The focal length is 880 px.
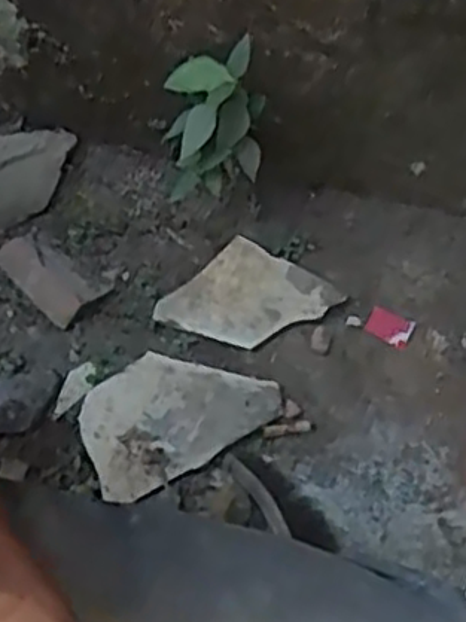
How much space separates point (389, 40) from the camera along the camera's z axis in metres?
0.735

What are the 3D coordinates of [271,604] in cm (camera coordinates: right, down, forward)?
(2.1, 15.7, 47.1)

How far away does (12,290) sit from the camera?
0.855m

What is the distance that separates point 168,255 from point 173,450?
0.201 m

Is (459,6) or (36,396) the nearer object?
(459,6)

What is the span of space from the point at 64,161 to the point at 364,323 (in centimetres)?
34.1

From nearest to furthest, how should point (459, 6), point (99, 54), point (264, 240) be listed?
point (459, 6), point (99, 54), point (264, 240)

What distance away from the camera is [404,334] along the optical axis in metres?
0.863

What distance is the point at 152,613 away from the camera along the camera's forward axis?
463mm

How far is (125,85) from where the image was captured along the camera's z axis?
2.689 feet

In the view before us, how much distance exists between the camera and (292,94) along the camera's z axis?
31.47 inches

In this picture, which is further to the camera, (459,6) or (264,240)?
(264,240)

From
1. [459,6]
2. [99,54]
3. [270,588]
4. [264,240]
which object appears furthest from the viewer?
[264,240]

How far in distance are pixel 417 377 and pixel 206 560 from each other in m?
0.420

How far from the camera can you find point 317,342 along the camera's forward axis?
85.4 centimetres

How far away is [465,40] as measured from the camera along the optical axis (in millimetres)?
723

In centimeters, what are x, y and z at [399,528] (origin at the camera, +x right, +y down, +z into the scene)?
(14.8, 19.3, 77.8)

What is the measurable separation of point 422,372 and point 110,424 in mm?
301

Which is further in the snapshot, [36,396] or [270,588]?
[36,396]

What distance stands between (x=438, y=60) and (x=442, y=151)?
0.344 feet

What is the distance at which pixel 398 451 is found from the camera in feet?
2.647

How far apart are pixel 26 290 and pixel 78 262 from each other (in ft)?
0.188

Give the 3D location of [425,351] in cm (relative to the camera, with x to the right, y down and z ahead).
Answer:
(18.8, 4.0, 85.8)
